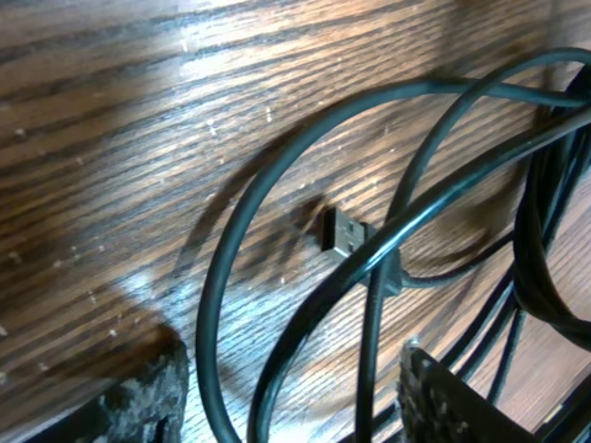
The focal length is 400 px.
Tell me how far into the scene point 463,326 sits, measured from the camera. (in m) 0.170
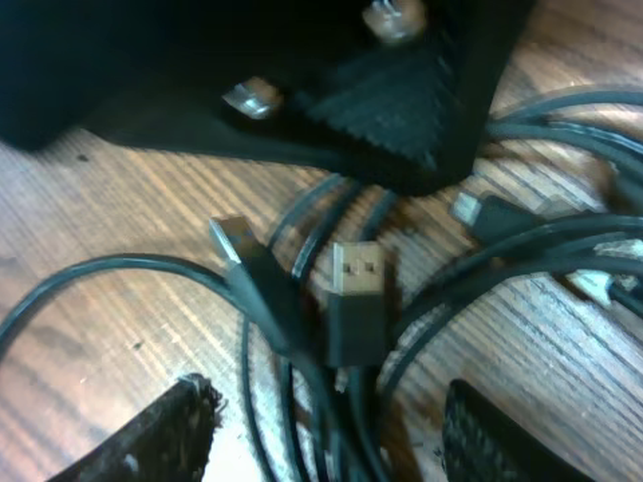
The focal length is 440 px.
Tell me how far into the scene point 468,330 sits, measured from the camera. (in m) 0.114
